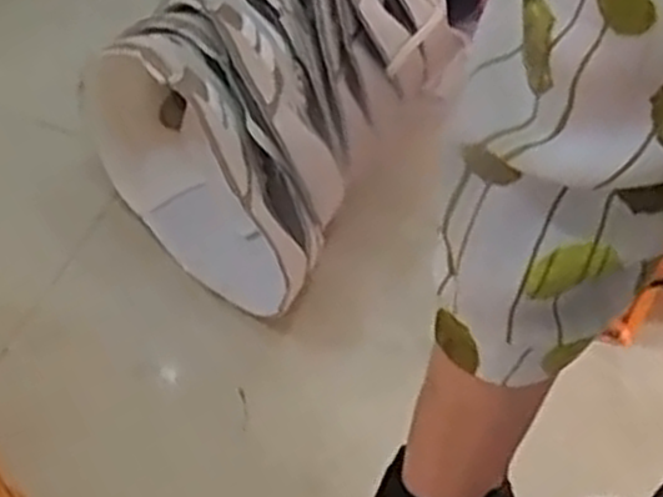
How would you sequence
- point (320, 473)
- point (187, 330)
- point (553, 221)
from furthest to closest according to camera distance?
1. point (187, 330)
2. point (320, 473)
3. point (553, 221)

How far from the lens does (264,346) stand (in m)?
0.718

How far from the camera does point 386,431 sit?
666 mm

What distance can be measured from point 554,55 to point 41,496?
1.518 ft

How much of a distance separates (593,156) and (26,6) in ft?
2.729

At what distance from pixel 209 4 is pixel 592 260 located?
19.38 inches

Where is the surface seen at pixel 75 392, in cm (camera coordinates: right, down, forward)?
(-18.2, 10.2, 67.4)

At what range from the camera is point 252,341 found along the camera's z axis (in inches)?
28.30

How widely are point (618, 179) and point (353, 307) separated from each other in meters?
0.443

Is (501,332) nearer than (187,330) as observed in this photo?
Yes

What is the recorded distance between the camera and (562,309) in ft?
1.229

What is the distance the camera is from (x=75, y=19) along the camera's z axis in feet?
3.335

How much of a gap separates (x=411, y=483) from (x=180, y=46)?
0.429m

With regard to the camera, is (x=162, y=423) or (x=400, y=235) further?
(x=400, y=235)

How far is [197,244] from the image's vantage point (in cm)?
75.9

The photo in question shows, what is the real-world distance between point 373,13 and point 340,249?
0.651ft

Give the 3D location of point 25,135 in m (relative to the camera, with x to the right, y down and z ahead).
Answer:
(-0.318, -0.117, 0.971)

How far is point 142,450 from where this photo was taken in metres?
0.656

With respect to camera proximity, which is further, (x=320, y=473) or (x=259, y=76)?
(x=259, y=76)

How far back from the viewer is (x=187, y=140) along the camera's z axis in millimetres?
812

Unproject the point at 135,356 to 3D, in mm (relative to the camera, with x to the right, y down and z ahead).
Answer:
(-144, 79, 697)

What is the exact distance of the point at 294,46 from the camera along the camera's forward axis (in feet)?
2.553

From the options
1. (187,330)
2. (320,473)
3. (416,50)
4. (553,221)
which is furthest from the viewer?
(416,50)
